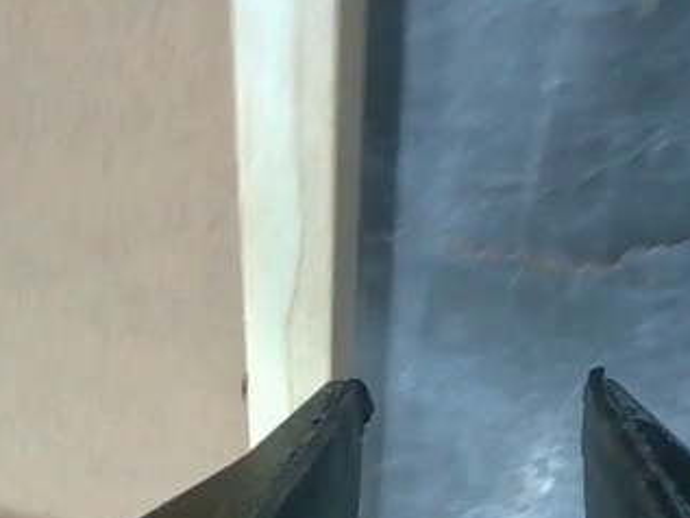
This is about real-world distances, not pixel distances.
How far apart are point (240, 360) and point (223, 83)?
0.055 meters

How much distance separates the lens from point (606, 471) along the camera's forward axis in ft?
0.364

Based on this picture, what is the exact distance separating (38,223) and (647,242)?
4.32 inches

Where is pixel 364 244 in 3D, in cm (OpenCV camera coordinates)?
(0.4, -0.2, 16.5)

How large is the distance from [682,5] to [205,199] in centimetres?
8.5

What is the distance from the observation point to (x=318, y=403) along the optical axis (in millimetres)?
129

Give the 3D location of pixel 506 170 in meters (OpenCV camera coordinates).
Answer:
(0.026, -0.014, 0.150)

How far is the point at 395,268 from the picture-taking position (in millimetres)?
165

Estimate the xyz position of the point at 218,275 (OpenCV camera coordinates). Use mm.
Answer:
(-22, 3, 176)

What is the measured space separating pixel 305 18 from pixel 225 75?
0.73 inches

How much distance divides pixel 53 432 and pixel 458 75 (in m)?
0.120

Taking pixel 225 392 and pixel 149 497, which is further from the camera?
pixel 149 497

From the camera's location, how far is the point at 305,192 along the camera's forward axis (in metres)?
0.160

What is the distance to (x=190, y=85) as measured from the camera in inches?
6.25

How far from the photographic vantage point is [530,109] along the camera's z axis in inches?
5.69

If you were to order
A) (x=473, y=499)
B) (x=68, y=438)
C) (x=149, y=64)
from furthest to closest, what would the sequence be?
(x=68, y=438) → (x=473, y=499) → (x=149, y=64)

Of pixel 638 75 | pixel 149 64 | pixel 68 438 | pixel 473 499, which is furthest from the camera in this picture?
pixel 68 438

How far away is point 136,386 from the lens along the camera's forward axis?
0.196 metres

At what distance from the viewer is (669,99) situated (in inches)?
5.40

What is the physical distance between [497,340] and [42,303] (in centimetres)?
8.9

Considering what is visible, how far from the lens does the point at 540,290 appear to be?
159 millimetres

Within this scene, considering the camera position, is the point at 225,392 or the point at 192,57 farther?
the point at 225,392

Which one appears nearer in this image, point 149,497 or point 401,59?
point 401,59
